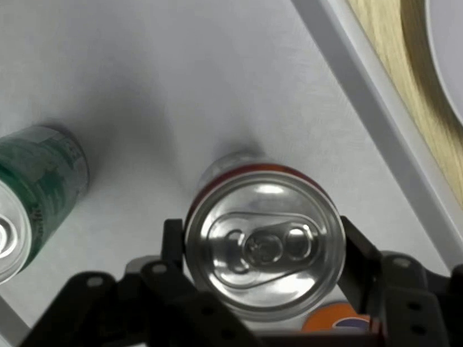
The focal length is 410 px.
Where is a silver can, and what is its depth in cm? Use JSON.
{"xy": [265, 237], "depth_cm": 14.6}
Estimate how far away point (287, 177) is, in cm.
14.6
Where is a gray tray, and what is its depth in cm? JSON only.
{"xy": [178, 81], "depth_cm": 24.3}
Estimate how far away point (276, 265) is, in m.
0.15
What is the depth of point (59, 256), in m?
0.28
